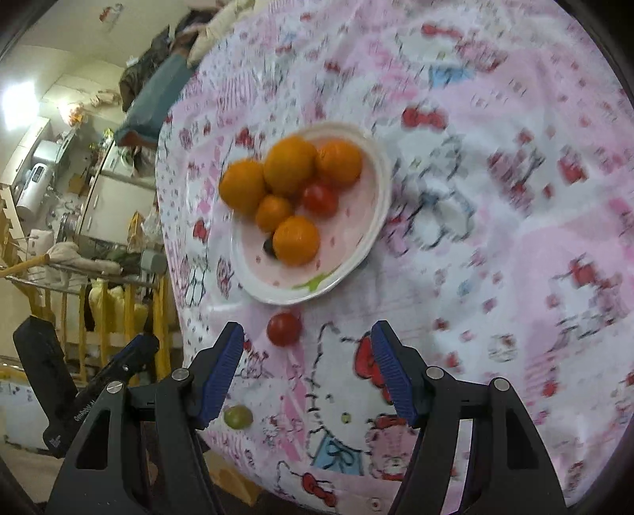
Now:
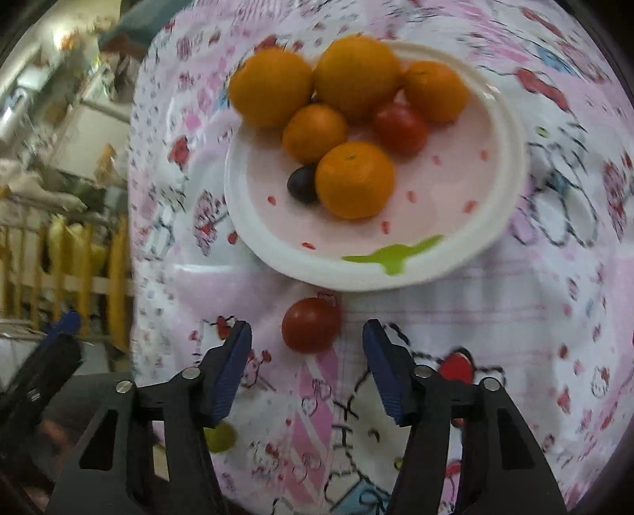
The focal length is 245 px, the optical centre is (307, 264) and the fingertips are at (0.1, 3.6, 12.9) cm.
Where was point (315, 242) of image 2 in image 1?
[280, 281]
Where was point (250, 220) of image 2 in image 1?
[246, 273]
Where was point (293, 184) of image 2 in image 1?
[267, 247]
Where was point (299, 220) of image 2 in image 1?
[273, 268]
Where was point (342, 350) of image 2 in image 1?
[304, 343]
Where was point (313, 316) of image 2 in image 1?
[281, 324]
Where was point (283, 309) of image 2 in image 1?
[267, 323]
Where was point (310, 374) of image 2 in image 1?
[290, 362]
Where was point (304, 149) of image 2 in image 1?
[266, 227]
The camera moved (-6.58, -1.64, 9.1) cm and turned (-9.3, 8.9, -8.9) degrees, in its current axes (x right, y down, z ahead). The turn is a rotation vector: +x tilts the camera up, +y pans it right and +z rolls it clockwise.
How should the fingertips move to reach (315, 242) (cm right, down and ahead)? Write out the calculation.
Match in image 1: (280, 281)
Lens distortion: small
With the camera's turn undone = (280, 281) rotated by (9.3, -8.9, 8.9) degrees = (241, 234)
Disparity in x = 241 − 315 = -74 px
Pixels from centre = 241 − 307 = -66 px
Depth = (focal length × move right − pixels from centre × move ahead) ÷ disparity = (245 × (-6.58) − (-66) × 9.1) ÷ (-74) = (-1612.1 − (-600.6)) ÷ (-74) = -1011.5 ÷ (-74) = 13.7 cm
Right of the camera = (x − centre x) × depth ÷ focal length = (315 − 307) × 13.7 ÷ 245 = 0.4 cm
Down from the camera = (y − centre y) × depth ÷ focal length = (242 − 264) × 13.7 ÷ 245 = -1.2 cm
From the fingertips = (right, down, depth) − fingertips = (0.4, -1.2, 13.7) − (0.1, 3.6, 12.9) = (0.3, -4.8, 0.8) cm
Would closing now pinch that exact spot? no
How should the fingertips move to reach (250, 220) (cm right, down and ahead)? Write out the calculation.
Match in image 1: (246, 273)
Lens distortion: small
With the camera's turn undone = (246, 273) rotated by (9.3, -8.9, 8.9) degrees = (205, 219)
Disparity in x = 205 − 250 = -45 px
Pixels from centre = 205 − 307 = -102 px
Depth = (focal length × move right − pixels from centre × move ahead) ÷ disparity = (245 × (-6.58) − (-102) × 9.1) ÷ (-45) = (-1612.1 − (-928.2)) ÷ (-45) = -683.9 ÷ (-45) = 15.2 cm
Right of the camera = (x − centre x) × depth ÷ focal length = (250 − 307) × 15.2 ÷ 245 = -3.5 cm
Down from the camera = (y − centre y) × depth ÷ focal length = (220 − 264) × 15.2 ÷ 245 = -2.7 cm
From the fingertips = (right, down, depth) − fingertips = (-3.5, -2.7, 15.2) − (0.1, 3.6, 12.9) = (-3.6, -6.3, 2.3) cm
Would closing now pinch that exact spot? no
